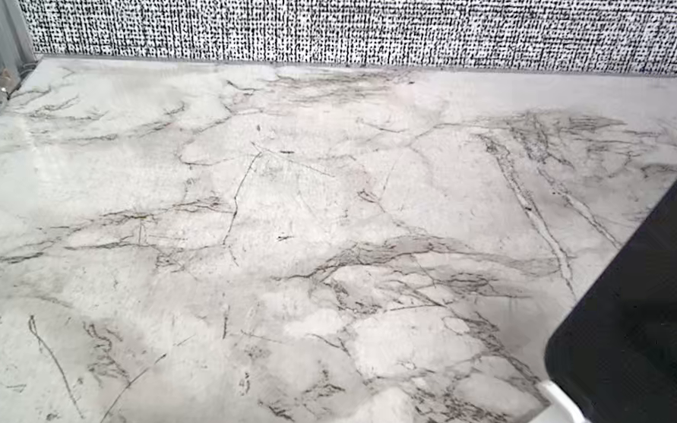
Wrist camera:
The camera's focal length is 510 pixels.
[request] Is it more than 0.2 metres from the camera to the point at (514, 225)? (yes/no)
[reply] Yes
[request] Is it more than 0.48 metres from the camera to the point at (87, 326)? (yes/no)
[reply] No
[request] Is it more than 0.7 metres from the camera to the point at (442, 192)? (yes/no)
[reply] No
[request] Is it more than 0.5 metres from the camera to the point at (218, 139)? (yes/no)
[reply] No
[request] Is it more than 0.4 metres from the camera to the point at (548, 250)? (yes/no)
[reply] No
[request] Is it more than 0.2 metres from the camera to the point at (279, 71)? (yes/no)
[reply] Yes
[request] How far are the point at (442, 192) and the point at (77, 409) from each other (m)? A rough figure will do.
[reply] 0.22 metres
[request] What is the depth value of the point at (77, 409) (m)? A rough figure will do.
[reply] 0.20 metres
